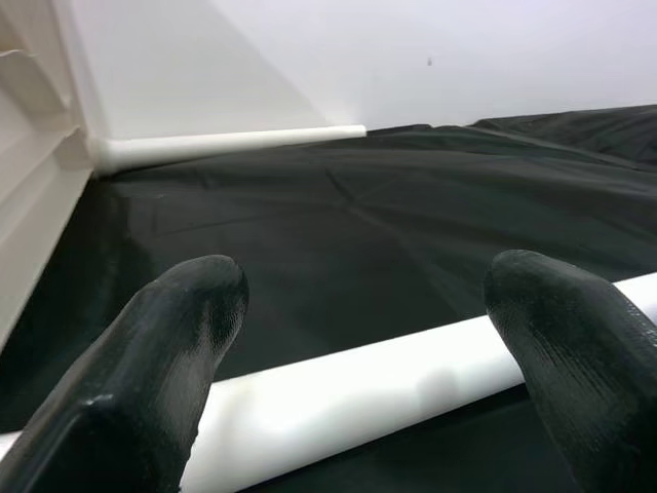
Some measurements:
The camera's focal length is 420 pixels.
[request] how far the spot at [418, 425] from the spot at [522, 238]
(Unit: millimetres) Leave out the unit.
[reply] 177
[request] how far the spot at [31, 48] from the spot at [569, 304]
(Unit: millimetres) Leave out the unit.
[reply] 478
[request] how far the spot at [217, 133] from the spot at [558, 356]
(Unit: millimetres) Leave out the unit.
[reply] 608
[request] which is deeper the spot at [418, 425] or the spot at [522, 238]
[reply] spot at [522, 238]
